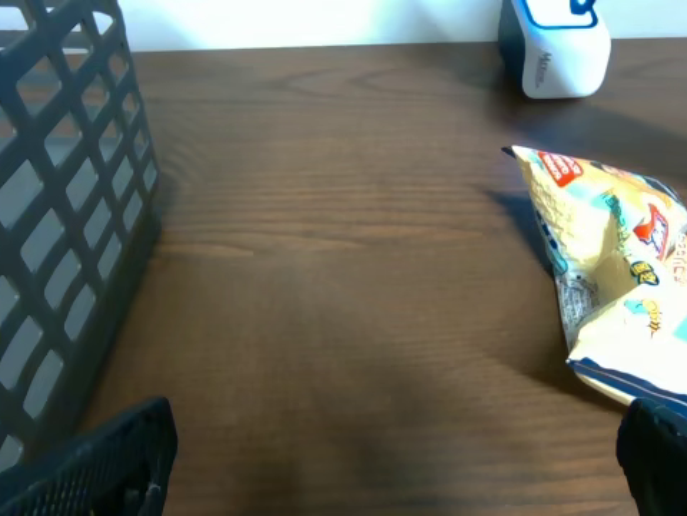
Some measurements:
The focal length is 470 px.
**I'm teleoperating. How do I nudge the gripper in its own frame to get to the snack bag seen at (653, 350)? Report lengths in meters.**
It's 0.103m right, 0.040m down and 0.077m forward.

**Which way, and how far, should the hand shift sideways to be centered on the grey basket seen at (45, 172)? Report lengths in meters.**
Roughly 0.134m left.

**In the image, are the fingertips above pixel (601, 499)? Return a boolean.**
True.

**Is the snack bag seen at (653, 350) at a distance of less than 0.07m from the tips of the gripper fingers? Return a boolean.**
False

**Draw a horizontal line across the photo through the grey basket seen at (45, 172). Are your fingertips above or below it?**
The fingertips appear below the grey basket seen at (45, 172) in the photo.

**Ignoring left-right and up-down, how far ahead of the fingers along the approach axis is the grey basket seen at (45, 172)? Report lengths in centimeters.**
10.2cm or so.

